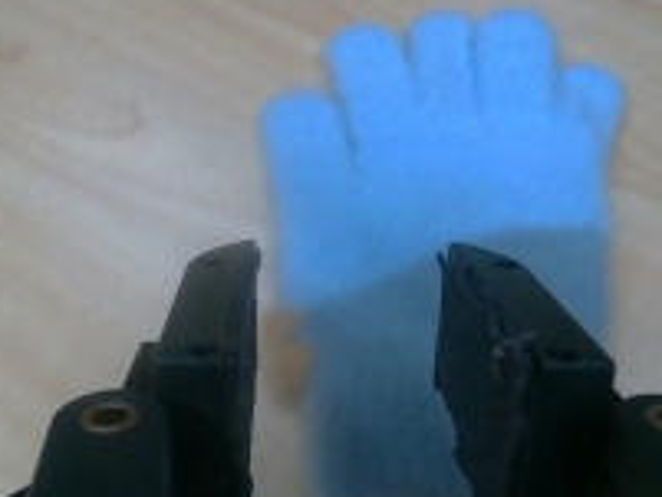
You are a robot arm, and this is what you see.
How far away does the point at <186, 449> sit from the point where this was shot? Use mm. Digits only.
75
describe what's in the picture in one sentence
A black two-jaw gripper is open over a blue knit glove lying flat on a light wood-grain surface.
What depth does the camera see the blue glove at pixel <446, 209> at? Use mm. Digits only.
159
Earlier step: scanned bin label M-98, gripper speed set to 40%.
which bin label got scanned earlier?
The bin label scanned earlier was M-98.
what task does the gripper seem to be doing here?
It looks like the gripper is moving in to pick up a blue glove.
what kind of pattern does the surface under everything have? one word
Woodgrain
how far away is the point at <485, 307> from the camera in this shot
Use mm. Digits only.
88
